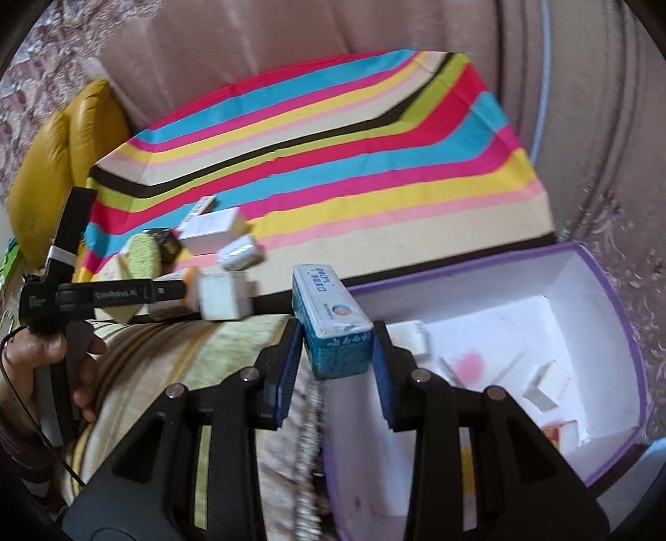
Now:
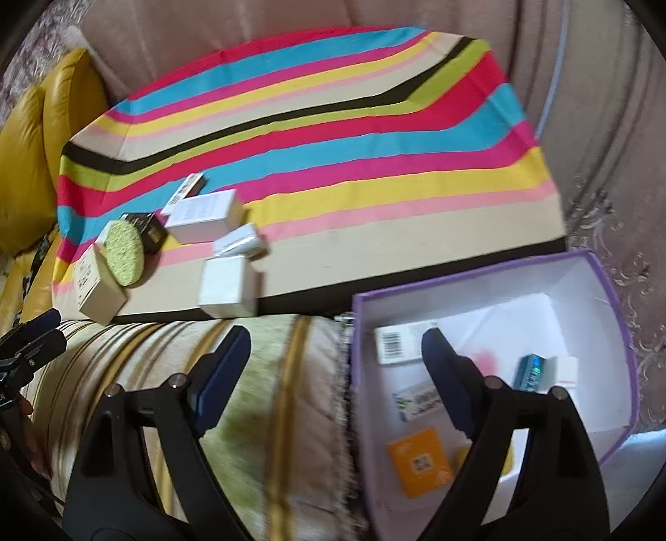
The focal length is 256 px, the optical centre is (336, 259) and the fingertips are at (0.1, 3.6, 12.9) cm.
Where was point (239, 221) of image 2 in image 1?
[241, 233]
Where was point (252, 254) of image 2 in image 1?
[250, 260]
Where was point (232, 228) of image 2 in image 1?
[233, 239]
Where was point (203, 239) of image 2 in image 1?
[212, 250]
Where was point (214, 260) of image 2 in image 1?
[216, 267]
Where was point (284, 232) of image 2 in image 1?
[279, 242]
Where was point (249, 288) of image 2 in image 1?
[243, 290]
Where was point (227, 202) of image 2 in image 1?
[231, 217]
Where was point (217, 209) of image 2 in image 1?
[222, 224]
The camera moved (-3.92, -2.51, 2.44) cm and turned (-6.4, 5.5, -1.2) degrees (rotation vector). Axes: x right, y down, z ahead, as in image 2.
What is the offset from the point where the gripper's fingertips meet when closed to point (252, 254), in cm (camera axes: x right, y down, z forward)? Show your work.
Same point in image 1: (250, 260)
Lens distortion: small
With the camera's turn undone = (250, 260) rotated by (6.4, -5.5, 1.2) degrees = (221, 229)
Parallax in x = 221 − 252 = -31 px
Pixels from centre = 221 − 336 = -115 px
Depth = (focal length × move right − pixels from centre × move ahead) / parallax = (256 × (-3.92) − (-115) × 2.44) / (-31) = (-1003.52 − (-280.6)) / (-31) = -722.92 / (-31) = 23.3 cm
Right of the camera ≈ -7.9 cm
Down from the camera ≈ -0.5 cm
From the fingertips = (right, down, depth) − fingertips = (-7.9, -0.5, 23.3) − (0.1, 3.6, 12.9) = (-8.0, -4.1, 10.4) cm
Between the fingers? no
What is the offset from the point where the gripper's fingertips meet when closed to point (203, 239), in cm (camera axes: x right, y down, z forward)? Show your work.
Same point in image 1: (212, 250)
Lens distortion: large, but it mostly cancels out here
With the camera's turn undone = (212, 250) rotated by (6.4, -5.5, 1.2) degrees = (179, 217)
Parallax in x = 179 − 203 = -24 px
Pixels from centre = 179 − 336 = -157 px
Depth = (focal length × move right − pixels from centre × move ahead) / parallax = (256 × (-3.92) − (-157) × 2.44) / (-24) = (-1003.52 − (-383.08)) / (-24) = -620.44 / (-24) = 25.9 cm
Right of the camera ≈ -14.9 cm
Down from the camera ≈ -2.2 cm
From the fingertips = (right, down, depth) − fingertips = (-14.9, -2.2, 25.9) − (0.1, 3.6, 12.9) = (-15.0, -5.8, 13.0) cm
Between the fingers? no
